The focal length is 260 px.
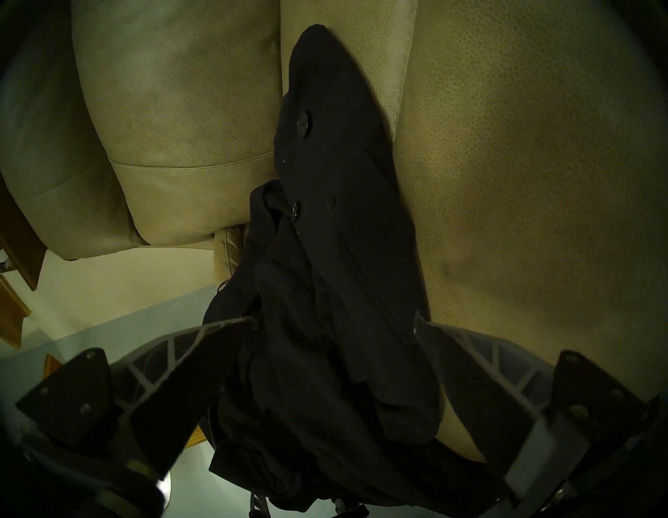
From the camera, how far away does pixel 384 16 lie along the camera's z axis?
0.457 feet

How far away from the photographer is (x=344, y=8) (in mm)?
159

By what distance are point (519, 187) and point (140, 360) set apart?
0.153 m

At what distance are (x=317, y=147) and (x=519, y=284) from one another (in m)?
0.169

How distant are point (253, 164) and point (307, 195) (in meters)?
0.252

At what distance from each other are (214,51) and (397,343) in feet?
1.358

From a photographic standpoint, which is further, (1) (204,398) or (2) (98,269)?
(2) (98,269)

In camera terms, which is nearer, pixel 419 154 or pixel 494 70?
pixel 494 70

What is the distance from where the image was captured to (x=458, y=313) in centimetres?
15.5

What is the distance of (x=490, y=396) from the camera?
63 millimetres

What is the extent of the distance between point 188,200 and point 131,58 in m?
0.252

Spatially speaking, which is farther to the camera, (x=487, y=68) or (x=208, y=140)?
(x=208, y=140)

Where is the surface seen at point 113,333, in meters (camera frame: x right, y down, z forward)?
(-1.214, 0.447, 1.238)

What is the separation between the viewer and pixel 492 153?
105mm

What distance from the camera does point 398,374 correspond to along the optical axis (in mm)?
191

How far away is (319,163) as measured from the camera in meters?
0.205

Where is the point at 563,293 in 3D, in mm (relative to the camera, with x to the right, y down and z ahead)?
(102, 18, 95)

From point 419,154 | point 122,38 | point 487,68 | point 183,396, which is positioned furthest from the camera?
point 122,38

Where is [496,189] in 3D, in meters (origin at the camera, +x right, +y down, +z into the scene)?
(0.076, -0.029, 0.109)

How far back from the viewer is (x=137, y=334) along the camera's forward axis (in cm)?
125.0

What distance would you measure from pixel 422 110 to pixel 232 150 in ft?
1.179

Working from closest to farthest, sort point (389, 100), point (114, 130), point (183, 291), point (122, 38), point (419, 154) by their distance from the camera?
point (419, 154)
point (389, 100)
point (122, 38)
point (114, 130)
point (183, 291)

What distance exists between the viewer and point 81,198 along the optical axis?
0.422 metres
